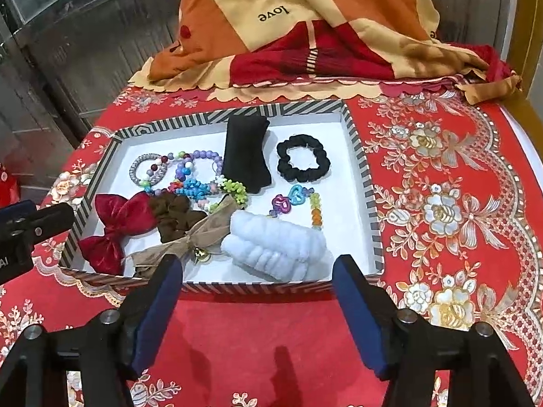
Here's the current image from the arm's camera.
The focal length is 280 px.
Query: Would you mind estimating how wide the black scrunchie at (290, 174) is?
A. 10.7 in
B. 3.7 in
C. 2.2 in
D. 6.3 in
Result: C
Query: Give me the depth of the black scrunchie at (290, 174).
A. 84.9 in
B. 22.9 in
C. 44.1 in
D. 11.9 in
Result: D
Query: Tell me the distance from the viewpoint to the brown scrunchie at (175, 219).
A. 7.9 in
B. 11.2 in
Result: B
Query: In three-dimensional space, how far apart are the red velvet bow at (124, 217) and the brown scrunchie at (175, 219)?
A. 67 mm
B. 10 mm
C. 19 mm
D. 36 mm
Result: A
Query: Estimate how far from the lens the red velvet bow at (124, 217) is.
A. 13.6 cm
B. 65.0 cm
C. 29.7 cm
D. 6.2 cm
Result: C
